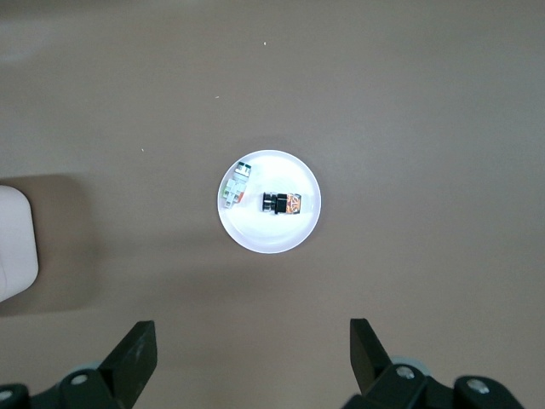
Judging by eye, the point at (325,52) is 0.590 m from the camera.
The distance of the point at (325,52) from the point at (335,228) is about 0.319 m.
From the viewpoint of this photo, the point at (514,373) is 0.615 m away.
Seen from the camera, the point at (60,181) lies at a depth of 0.608 m.
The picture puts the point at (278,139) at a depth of 0.599 m.
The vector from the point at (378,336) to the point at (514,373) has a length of 0.267 m.
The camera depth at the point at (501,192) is 0.598 m.
